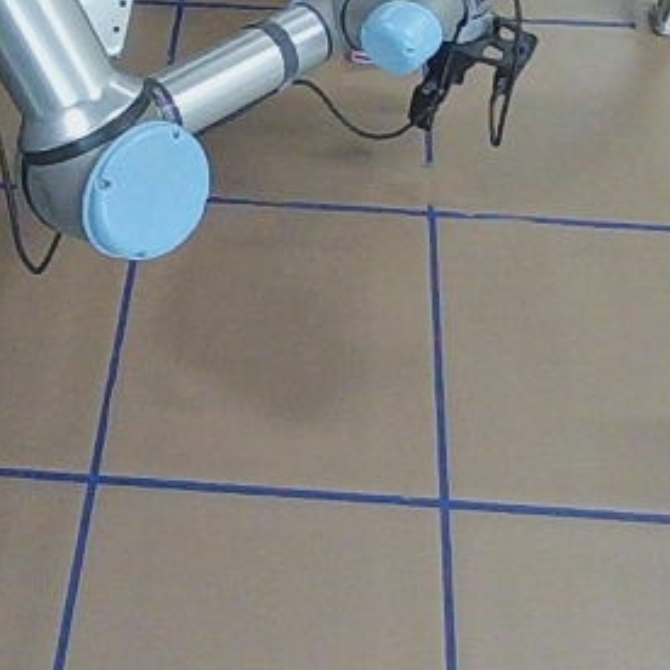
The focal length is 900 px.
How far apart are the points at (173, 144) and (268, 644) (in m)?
0.540
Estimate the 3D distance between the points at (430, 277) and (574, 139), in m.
0.333
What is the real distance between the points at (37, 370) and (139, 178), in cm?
48.1
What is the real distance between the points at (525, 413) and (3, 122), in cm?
83.5
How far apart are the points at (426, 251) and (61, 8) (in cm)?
67.2
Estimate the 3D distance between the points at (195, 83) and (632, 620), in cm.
72.0
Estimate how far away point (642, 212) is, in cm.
123.5
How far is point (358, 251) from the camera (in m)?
1.201
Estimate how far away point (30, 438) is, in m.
1.053
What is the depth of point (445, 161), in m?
1.290
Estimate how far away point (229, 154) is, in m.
1.295
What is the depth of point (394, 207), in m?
1.243
